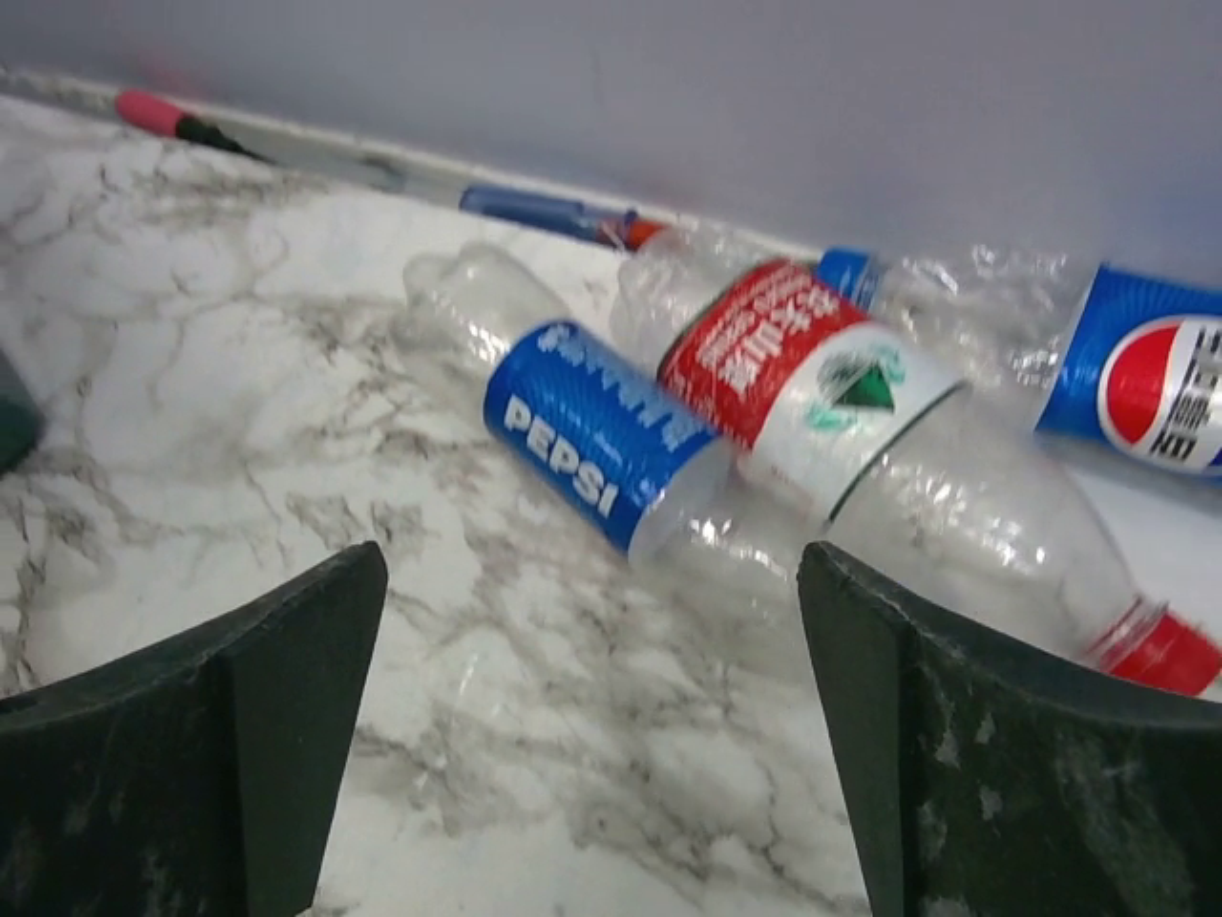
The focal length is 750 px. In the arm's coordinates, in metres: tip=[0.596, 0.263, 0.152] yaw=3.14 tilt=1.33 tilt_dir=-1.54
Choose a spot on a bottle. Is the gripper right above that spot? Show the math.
Bottle: pixel (850, 425)
Spot straight below the gripper: (668, 680)
Offset right in the image ≈ 0.068 m
Offset up in the image ≈ 0.065 m
Image right, in the arm's axes = (cos(yaw), sin(yaw)) = (cos(3.14), sin(3.14)) = (-1.000, 0.002)
Image up, in the arm's axes = (-sin(yaw), cos(yaw)) = (-0.002, -1.000)
Move = offset right * image right + offset up * image up = 0.068 * (-1.000, 0.002) + 0.065 * (-0.002, -1.000) = (-0.068, -0.065) m
Goal = tip + move = (0.596, 0.263) + (-0.068, -0.065) = (0.528, 0.198) m
Distance to move = sqrt((-0.068)^2 + (-0.065)^2) = 0.094 m
Lined up (within 0.02 m)? 0.094 >= 0.02, so no
